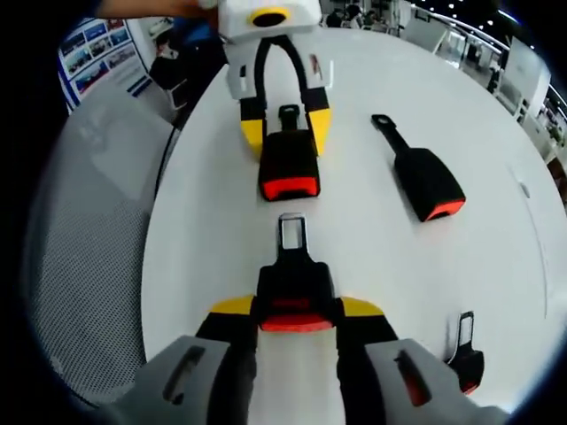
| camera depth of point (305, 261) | 12.8 centimeters. |
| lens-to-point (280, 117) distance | 22.2 centimeters. |
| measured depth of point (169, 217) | 17.8 centimeters. |
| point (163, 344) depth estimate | 11.5 centimeters. |
